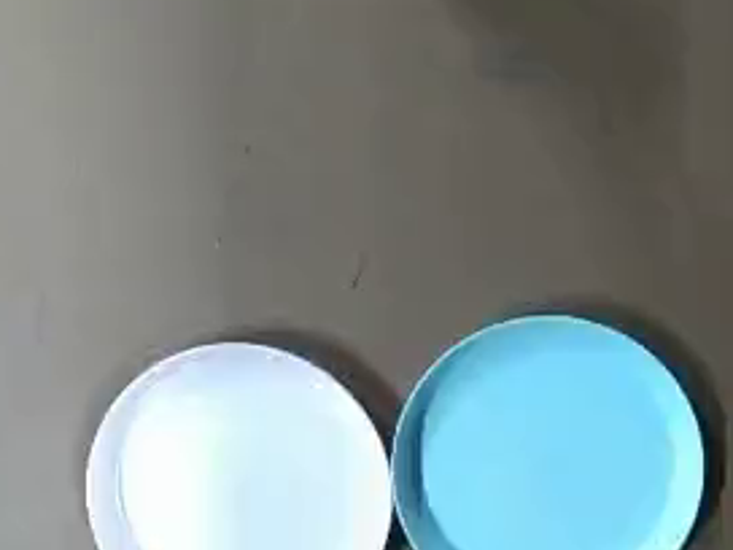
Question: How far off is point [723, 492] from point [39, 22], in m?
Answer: 0.494

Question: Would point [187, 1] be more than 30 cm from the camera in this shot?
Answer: Yes

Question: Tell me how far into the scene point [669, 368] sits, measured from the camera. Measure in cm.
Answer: 60.8

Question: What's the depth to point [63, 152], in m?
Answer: 0.643

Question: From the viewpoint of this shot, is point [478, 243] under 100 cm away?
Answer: Yes

